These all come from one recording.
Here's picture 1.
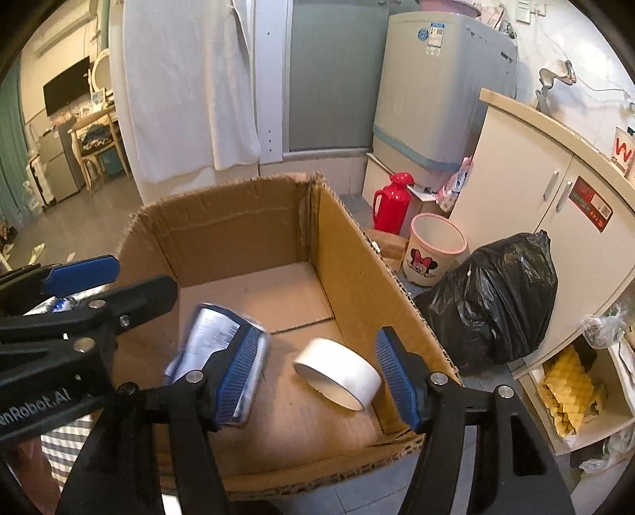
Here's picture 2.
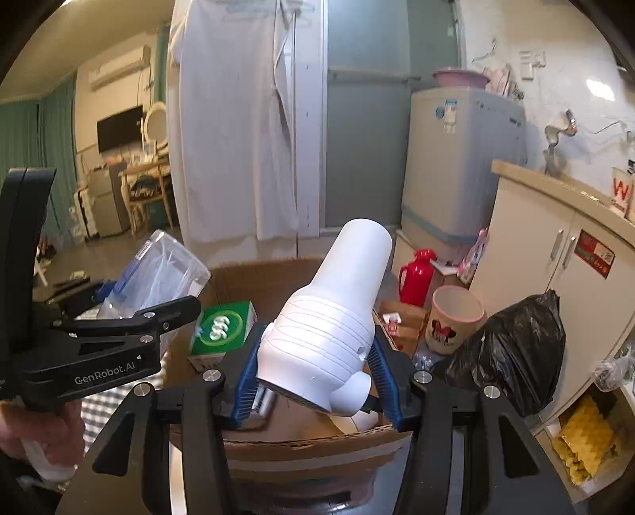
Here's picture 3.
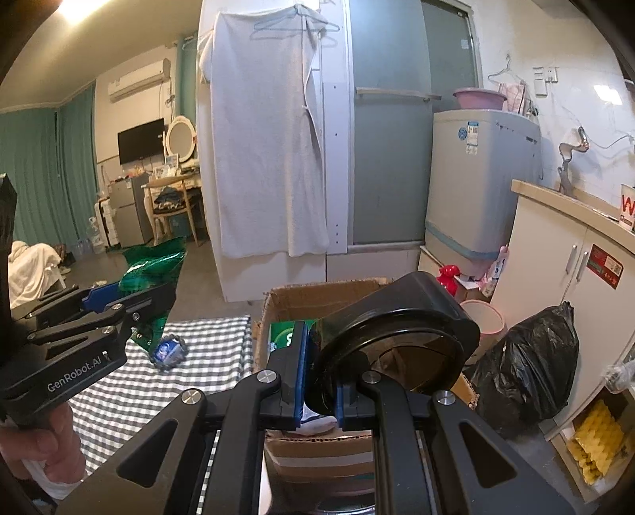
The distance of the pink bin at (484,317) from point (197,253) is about 88.0 in.
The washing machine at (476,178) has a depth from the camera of 32.2 in.
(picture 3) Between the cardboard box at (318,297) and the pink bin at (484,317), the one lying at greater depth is the pink bin.
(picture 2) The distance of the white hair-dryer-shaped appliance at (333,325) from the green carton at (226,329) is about 9.4 in.
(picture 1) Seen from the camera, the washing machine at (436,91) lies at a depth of 24.8 in.
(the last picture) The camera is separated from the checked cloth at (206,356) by 15.3 in.
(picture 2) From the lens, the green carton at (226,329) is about 11.3 in away.
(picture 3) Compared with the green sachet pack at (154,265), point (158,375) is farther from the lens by 8.0 in.
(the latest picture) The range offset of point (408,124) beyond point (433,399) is 40.6 in.
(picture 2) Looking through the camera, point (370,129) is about 43.3 in away.
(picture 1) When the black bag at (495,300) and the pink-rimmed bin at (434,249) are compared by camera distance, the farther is the pink-rimmed bin.
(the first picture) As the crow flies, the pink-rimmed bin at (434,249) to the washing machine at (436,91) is 23.1 in.
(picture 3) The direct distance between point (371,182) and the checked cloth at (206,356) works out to 45.5 in.
